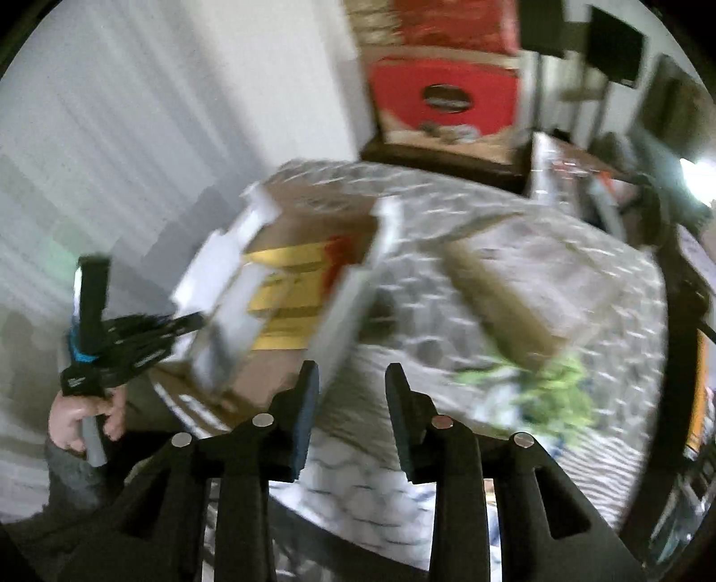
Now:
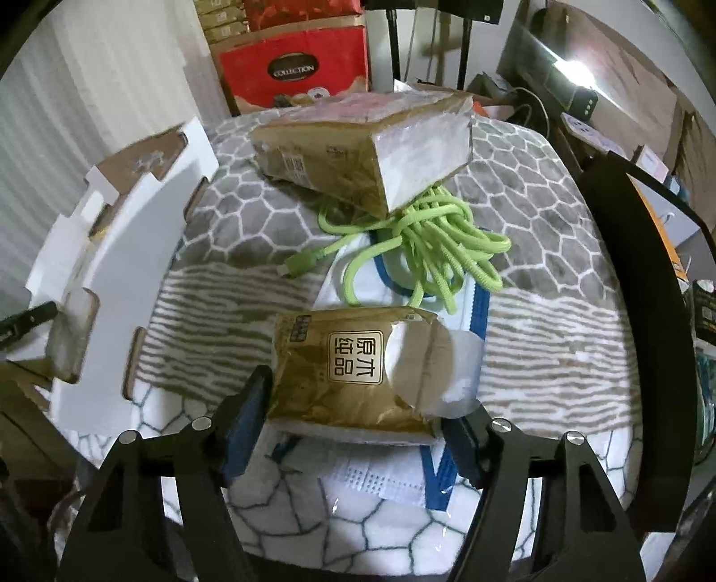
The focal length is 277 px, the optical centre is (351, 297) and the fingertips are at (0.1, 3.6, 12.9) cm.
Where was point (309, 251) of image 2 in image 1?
[476, 369]
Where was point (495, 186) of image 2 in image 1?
[607, 334]
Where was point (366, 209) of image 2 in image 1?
[527, 361]
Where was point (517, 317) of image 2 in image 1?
[578, 446]
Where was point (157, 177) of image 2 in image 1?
[359, 267]
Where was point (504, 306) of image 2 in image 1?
[575, 438]
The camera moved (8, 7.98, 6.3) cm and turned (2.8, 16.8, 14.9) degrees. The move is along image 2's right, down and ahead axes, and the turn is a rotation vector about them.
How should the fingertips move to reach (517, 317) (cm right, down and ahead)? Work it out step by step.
Same point in image 1: (578, 446)
Lens distortion: too large to triangulate
Depth by eye ≈ 14.3 cm
Right of the camera ≈ 9.8 cm
Down from the camera ≈ 1.2 cm
Offset = (right, down, depth) − fingertips = (9.8, 1.2, 14.3) − (0.1, 3.6, 12.9) = (9.7, -2.4, 1.4) cm
Between the fingers? no
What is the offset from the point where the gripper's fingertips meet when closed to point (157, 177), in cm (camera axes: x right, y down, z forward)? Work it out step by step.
Same point in image 1: (359, 267)
Lens distortion: too large to triangulate
Depth by eye ≈ 14.8 cm
Right of the camera ≈ -14.0 cm
Down from the camera ≈ -8.6 cm
Offset = (right, down, depth) − fingertips = (-14.0, -8.6, 14.8) − (0.1, 3.6, 12.9) = (-14.1, -12.2, 1.9) cm
Between the fingers? no
